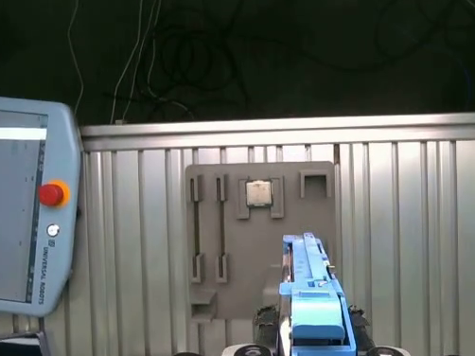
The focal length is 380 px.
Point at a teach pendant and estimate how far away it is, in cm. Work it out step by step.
Pixel: (17, 213)
Edges: (29, 99), (29, 315)
Size in the image = 315 - 99 = 216 px
Actual size ≈ 29.5 cm
Distance = focal length × actual size / size in the image = 380 × 29.5 / 216 = 51.9 cm
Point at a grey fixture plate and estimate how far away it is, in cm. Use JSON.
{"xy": [227, 232], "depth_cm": 52.1}
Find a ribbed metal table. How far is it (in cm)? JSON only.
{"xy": [452, 232], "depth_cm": 51.3}
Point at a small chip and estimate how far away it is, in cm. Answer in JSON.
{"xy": [258, 193], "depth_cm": 50.6}
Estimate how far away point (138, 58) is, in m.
1.39
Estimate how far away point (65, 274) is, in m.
0.51
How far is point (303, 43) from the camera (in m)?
1.34
